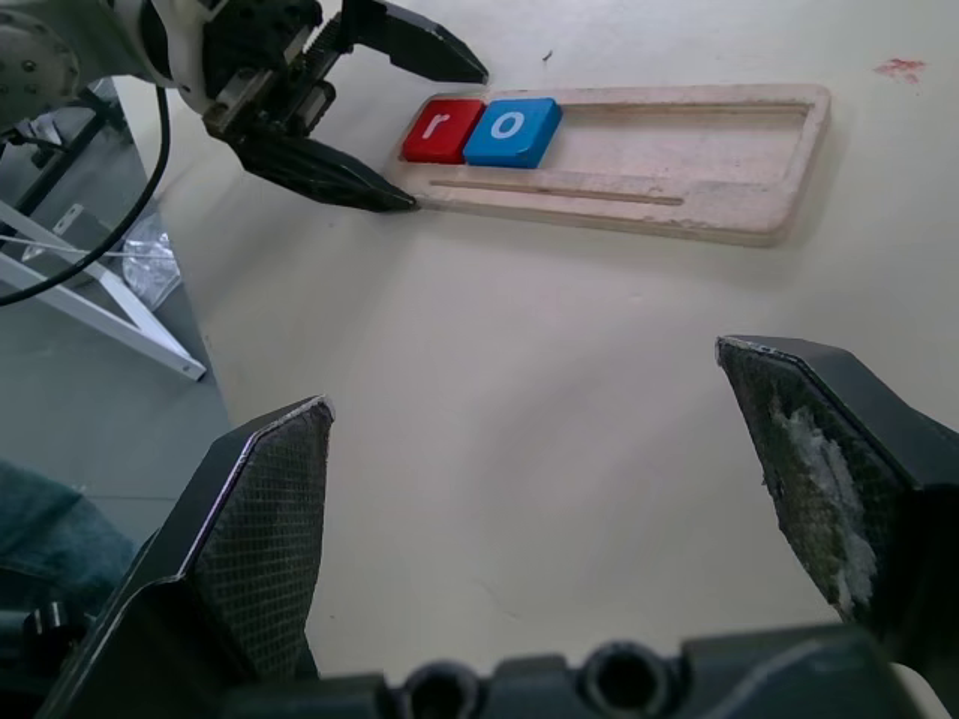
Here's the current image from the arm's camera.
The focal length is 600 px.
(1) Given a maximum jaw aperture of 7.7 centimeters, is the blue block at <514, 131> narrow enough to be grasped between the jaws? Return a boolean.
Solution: true
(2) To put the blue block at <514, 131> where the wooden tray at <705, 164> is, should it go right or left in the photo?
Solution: right
